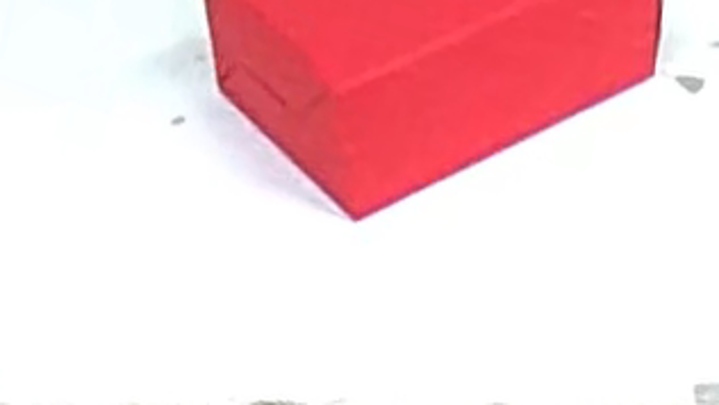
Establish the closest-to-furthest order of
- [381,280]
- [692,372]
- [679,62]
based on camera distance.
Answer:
1. [692,372]
2. [381,280]
3. [679,62]

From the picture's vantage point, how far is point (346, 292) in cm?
38.5

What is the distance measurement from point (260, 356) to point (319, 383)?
0.059 ft

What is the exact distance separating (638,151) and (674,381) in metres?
0.087

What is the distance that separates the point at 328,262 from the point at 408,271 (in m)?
0.021

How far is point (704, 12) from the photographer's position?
45.7 centimetres

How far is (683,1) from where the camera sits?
1.519 feet

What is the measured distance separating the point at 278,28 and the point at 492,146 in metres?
0.067

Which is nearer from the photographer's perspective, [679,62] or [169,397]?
[169,397]

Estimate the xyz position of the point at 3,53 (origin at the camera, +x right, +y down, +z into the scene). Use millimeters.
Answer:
(-111, -47, 479)

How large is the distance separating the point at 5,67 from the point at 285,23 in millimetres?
117

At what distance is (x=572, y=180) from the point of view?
411mm

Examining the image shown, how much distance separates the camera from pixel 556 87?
16.35 inches

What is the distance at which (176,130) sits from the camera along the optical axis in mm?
444

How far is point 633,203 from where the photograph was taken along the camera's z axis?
40.4 cm

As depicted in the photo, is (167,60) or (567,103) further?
(167,60)

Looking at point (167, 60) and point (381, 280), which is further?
point (167, 60)

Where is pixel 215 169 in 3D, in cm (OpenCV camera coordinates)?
(-4.1, -0.9, 42.8)

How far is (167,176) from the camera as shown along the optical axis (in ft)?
1.407

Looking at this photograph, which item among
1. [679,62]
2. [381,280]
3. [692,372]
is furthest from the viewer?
[679,62]

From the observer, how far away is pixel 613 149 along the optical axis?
0.418 meters

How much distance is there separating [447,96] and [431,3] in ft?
0.081

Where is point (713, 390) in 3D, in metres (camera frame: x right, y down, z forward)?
(0.083, 0.044, 0.348)
